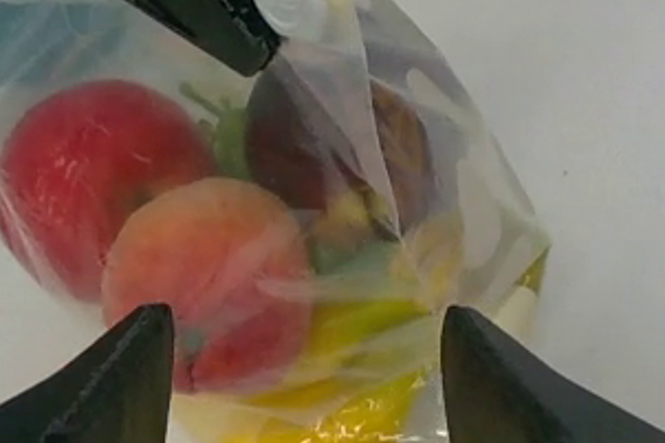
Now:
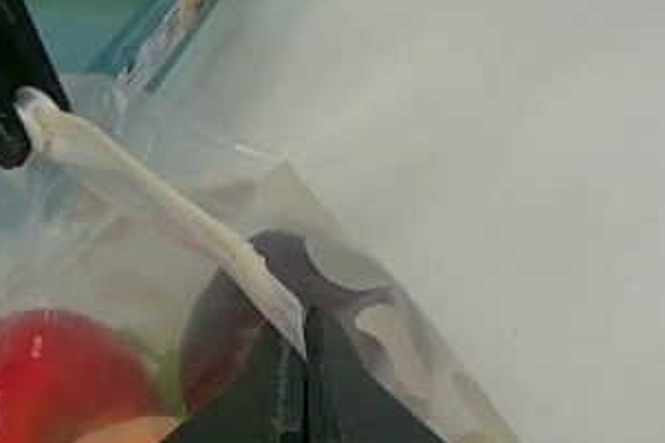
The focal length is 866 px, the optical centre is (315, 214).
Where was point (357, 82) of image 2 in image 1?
out of view
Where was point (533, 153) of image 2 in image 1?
out of view
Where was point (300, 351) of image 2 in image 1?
on the gripper
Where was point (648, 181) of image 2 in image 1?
out of view
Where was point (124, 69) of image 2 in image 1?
out of view
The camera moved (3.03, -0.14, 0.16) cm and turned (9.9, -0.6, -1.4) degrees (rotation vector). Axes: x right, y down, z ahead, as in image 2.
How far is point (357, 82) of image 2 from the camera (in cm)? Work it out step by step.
Same point in image 1: out of view, so can't triangulate
Estimated depth ≈ 55.5 cm
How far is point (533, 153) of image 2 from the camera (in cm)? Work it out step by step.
Same point in image 1: out of view, so can't triangulate
Estimated depth ≈ 50.9 cm
